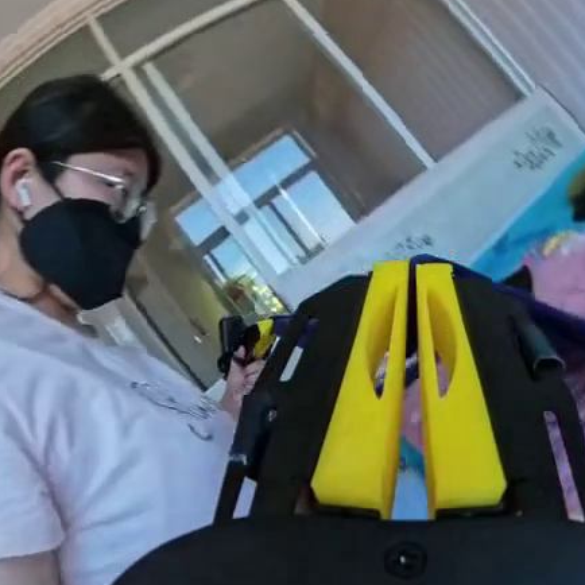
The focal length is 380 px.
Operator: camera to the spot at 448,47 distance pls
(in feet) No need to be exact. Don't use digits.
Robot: Six feet
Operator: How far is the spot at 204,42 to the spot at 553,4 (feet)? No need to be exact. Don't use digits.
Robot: Six feet
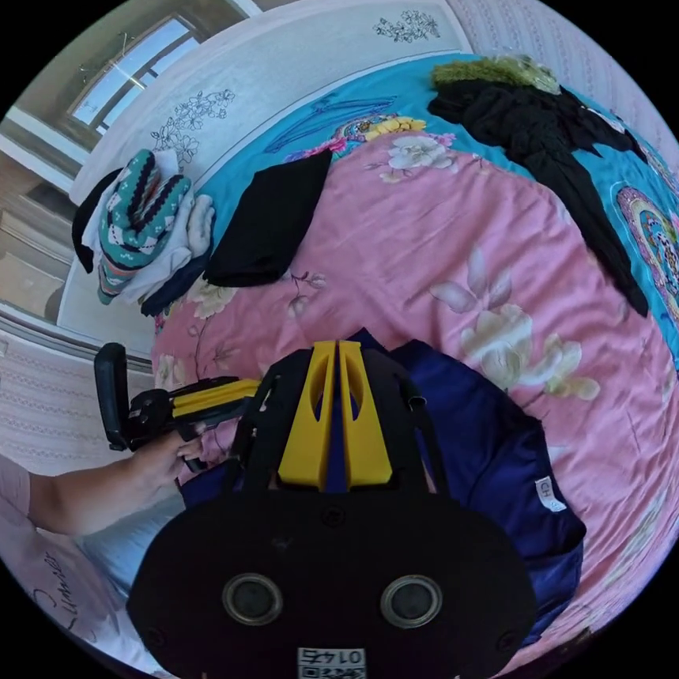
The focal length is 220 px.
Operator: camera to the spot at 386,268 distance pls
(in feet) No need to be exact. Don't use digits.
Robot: One foot
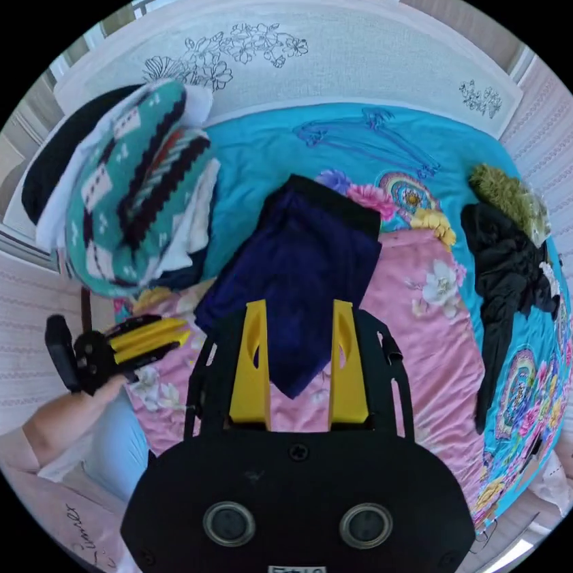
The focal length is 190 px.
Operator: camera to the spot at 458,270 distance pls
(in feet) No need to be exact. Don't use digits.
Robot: One foot
